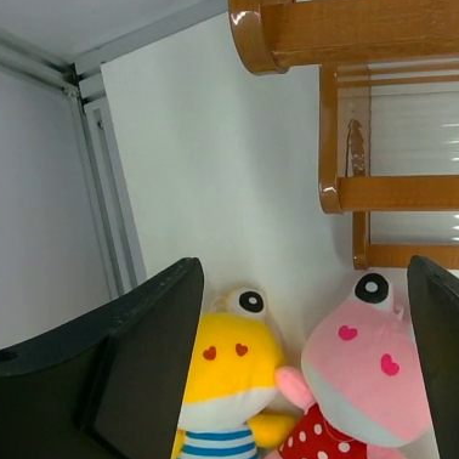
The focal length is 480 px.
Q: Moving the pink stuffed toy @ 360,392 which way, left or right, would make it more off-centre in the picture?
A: right
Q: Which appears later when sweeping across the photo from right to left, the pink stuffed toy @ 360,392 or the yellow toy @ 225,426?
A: the yellow toy
